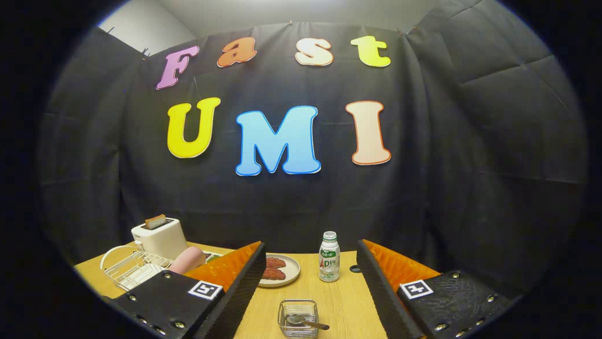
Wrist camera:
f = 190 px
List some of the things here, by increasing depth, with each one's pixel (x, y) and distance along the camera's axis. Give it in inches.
- white bottle: [329, 251]; 18.4 in
- brown food piece: [272, 274]; 19.7 in
- white plate: [291, 270]; 21.4 in
- brown food piece: [274, 263]; 22.4 in
- colorful letter sign: [177, 145]; 28.5 in
- colorful letter sign: [371, 150]; 28.9 in
- colorful letter sign: [294, 133]; 28.9 in
- colorful letter sign: [240, 50]; 29.4 in
- colorful letter sign: [368, 47]; 29.6 in
- colorful letter sign: [312, 51]; 29.8 in

